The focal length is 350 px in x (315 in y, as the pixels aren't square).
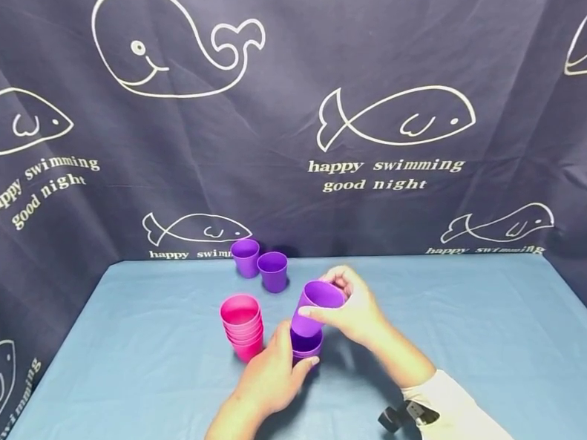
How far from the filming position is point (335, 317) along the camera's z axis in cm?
48.0

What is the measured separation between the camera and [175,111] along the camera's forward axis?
1.725ft

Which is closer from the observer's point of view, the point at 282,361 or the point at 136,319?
the point at 282,361

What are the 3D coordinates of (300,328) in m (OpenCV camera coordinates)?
(0.011, 0.184, 0.537)

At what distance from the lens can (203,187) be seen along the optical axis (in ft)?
2.129

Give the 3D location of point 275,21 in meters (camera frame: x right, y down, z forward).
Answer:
(-0.023, -0.274, 0.428)

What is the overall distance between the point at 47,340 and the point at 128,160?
0.389 meters

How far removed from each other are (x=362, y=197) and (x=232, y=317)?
1.074ft

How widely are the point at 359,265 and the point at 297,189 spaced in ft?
0.927

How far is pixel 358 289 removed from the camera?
50.2cm

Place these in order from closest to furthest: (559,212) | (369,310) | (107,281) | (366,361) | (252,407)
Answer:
(252,407) < (369,310) < (366,361) < (559,212) < (107,281)

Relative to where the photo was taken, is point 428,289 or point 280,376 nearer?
point 280,376

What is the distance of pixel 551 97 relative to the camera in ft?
1.702

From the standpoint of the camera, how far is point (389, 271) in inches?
30.76

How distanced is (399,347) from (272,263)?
1.002 feet

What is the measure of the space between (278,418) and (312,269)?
32.2cm

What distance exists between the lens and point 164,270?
806 mm

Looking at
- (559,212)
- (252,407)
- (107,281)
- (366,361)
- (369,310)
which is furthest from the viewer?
(107,281)

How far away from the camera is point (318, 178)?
2.005 ft

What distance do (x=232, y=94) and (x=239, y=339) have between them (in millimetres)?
408

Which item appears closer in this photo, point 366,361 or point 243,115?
point 243,115

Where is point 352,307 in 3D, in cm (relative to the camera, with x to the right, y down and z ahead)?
(8.2, 13.5, 48.9)

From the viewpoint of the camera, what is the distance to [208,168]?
615mm
